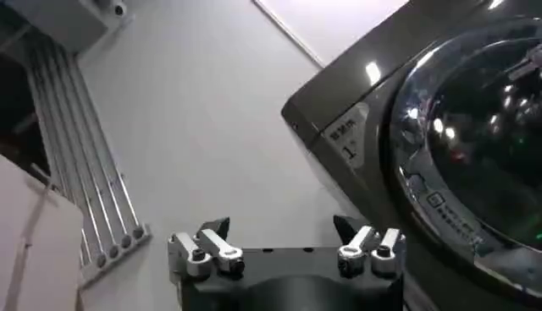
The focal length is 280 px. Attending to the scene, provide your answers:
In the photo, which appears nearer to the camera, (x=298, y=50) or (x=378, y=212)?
(x=378, y=212)

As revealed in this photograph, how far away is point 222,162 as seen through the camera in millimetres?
1621

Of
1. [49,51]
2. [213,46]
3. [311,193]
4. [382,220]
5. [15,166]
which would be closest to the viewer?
[382,220]

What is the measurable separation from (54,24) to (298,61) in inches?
80.82

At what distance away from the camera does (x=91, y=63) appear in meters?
2.272

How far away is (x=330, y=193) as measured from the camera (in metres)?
1.375

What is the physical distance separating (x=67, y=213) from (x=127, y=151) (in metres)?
0.680

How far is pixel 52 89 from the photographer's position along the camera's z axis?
2.309 meters

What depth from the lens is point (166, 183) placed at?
1.694 meters

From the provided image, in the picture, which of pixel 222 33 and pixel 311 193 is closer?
pixel 311 193

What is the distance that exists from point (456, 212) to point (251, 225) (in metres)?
1.071

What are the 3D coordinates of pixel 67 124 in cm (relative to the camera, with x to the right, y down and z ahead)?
(-154.9, -26.2, 209.9)

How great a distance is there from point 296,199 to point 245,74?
85.8cm

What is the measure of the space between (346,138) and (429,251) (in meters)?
0.294

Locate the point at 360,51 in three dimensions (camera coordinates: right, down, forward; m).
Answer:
(0.223, -0.271, 0.702)

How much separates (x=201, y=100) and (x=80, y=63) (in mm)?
1349

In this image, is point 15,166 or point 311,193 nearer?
point 15,166

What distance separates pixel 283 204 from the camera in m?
1.447

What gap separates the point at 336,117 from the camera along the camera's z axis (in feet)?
2.233

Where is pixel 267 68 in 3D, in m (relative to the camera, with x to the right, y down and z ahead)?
(-0.029, -0.561, 1.719)

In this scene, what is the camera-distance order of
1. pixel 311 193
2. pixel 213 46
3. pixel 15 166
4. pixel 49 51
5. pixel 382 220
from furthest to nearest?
pixel 49 51, pixel 213 46, pixel 311 193, pixel 15 166, pixel 382 220

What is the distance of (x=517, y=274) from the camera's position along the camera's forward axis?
1.624ft

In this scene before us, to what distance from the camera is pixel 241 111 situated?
168.1 centimetres
